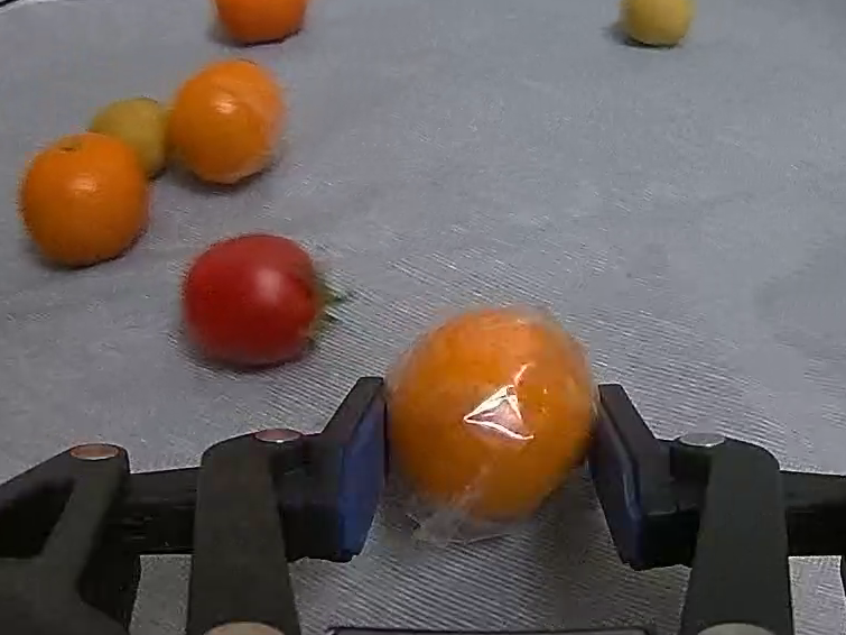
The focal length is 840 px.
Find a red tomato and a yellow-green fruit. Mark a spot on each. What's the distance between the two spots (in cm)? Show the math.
Red tomato: at (253, 294), depth ≈ 18.1 cm
Yellow-green fruit: at (658, 10), depth ≈ 30.5 cm
Offset across the image ≈ 14.7 cm
Depth offset = 30.5 − 18.1 = 12.4 cm
Total distance = √(offset across the image² + depth offset²) = √(14.7² + 12.4²) = 19.2 cm
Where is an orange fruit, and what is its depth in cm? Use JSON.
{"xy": [85, 193], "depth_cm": 21.2}
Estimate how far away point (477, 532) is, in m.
0.14
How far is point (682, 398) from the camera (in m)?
0.18
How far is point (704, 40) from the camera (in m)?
0.31
